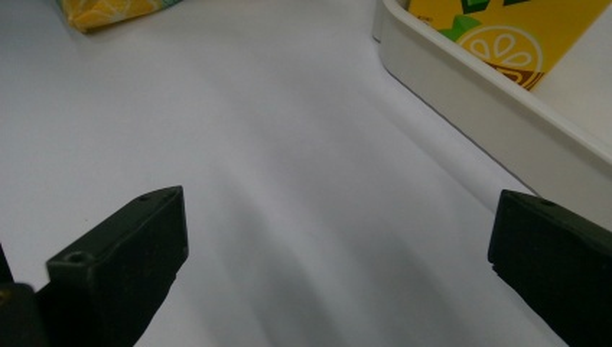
How big is the depth gap between the surface at (93, 223) and the surface at (531, 211) in inches? Return JSON. Answer: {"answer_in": 2.7}
Between the surface at (446, 295) and the surface at (147, 237), which is at greater depth? Return JSON. Answer: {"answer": "surface at (446, 295)"}
Please tell me whether the surface at (91, 156) or the carton at (507, 35) is farther from the camera. Return JSON. Answer: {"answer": "surface at (91, 156)"}
At what distance from the camera does the surface at (585, 278) appear in inches? Return JSON. Answer: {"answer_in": 2.3}
Find the real distance, not the image one, between the surface at (585, 278) and the carton at (507, 35). In inches, please. Return JSON. Answer: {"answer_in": 4.2}
What is the depth value of the surface at (84, 292) in inches? Return JSON. Answer: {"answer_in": 2.1}
what is distance between the surface at (147, 237) and the surface at (84, 292)
In inches, please. Return JSON. Answer: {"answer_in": 0.7}
Find the distance between the surface at (446, 295) and the surface at (531, 211). In inches, please. Return JSON. Answer: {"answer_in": 2.4}
